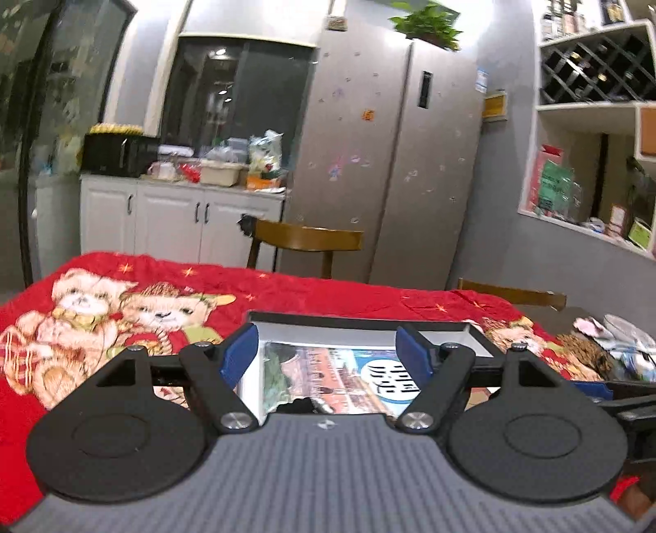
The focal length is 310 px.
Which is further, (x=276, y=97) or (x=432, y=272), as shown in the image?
(x=276, y=97)

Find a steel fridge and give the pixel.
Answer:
(390, 164)

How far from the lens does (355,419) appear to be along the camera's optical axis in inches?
2.38

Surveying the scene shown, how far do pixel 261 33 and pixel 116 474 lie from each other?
7.911ft

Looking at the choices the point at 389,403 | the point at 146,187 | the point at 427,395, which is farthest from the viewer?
the point at 146,187

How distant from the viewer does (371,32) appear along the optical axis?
117.5 centimetres

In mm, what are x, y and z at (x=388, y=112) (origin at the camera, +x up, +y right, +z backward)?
(682, 284, -1310)

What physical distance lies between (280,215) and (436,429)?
1.721 metres

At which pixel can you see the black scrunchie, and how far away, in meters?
(297, 406), 0.240 meters

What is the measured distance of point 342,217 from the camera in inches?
56.13

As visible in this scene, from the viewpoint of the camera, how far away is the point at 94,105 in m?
1.477

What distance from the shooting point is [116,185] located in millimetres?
1493

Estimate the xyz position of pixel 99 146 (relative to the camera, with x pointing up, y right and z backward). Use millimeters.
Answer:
(683, -1407, -1410)

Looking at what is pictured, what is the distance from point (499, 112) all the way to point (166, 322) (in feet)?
5.712

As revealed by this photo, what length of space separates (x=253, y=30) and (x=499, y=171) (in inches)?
74.25

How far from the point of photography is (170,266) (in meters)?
0.514

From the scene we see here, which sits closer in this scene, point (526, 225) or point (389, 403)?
point (389, 403)

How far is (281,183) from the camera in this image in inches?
72.41

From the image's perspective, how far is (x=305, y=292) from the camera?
1.736 ft

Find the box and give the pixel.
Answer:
[361, 318]
